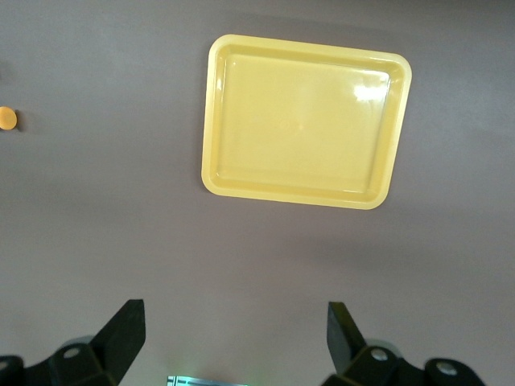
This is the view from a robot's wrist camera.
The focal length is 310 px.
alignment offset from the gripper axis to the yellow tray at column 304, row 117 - 94 mm right, 150 mm up
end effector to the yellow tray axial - 405 mm
